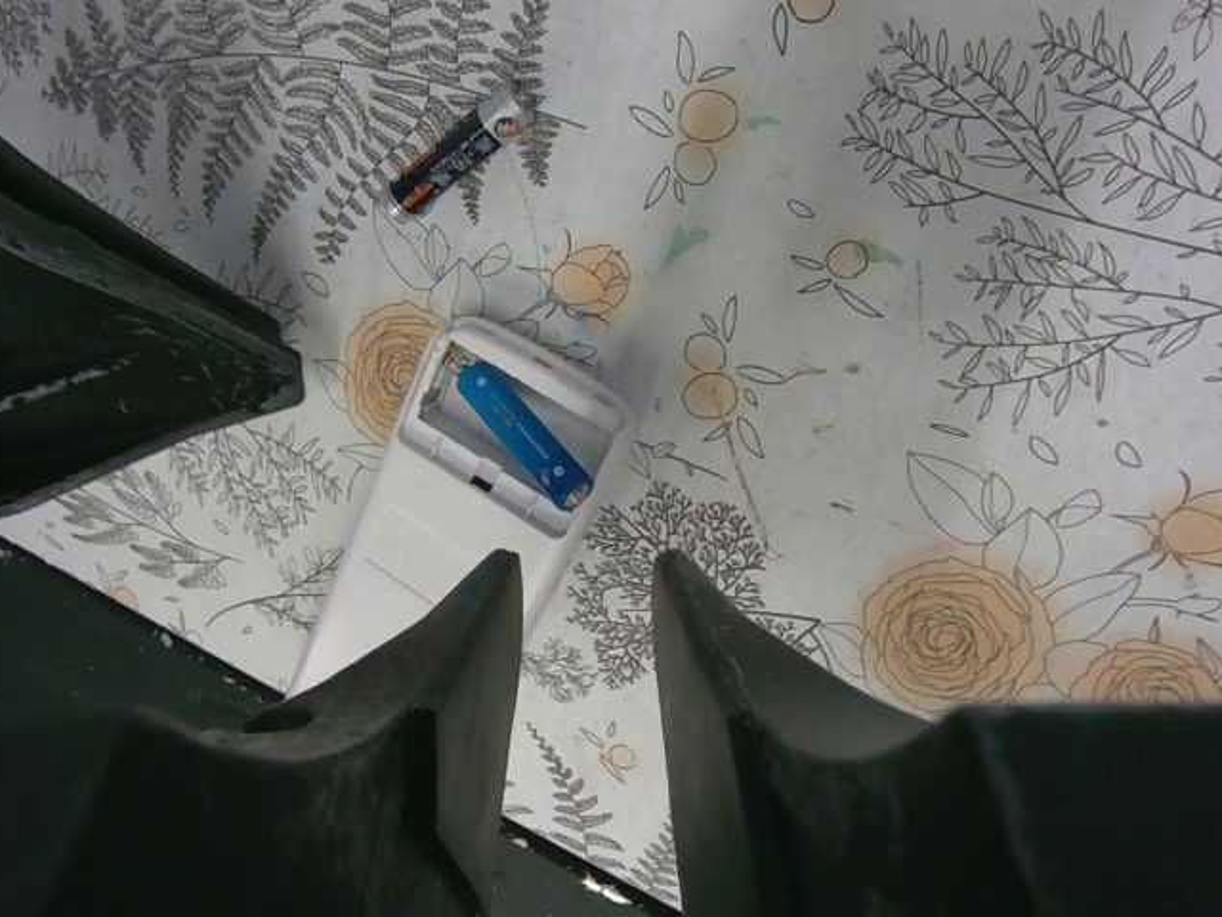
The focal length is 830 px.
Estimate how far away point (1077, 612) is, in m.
0.18
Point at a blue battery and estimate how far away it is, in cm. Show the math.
Position in the image: (506, 415)
Edges: (467, 368), (582, 501)
Size in the image = √((582 - 467)² + (501 - 368)²) = 176 px
Actual size ≈ 4.1 cm
Depth = focal length · actual size / size in the image = 830 · 4.1 / 176 = 19.3 cm
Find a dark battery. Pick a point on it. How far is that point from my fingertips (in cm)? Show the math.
Where the fingertips would meet: pixel (585, 569), depth ≈ 14.9 cm
Dark battery: pixel (501, 115), depth ≈ 18.3 cm
Forward = object depth - fingertip depth = 18.3 - 14.9 = 3.4 cm
Right of the fingertips ≈ -1.9 cm
Down from the fingertips ≈ -9.6 cm
Distance = √(forward² + right² + down²) = √(3.4² + (-1.9)² + (-9.6)²) = 10.4 cm
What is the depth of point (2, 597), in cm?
29.3
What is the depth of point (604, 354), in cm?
19.8
